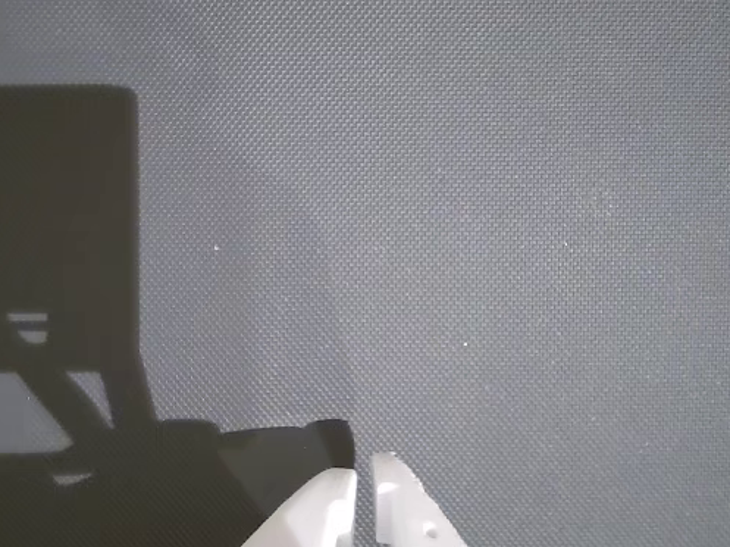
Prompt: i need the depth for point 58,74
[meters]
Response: 0.130 meters

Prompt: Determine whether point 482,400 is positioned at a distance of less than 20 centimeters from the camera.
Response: Yes

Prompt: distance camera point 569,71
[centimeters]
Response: 12.8 centimeters

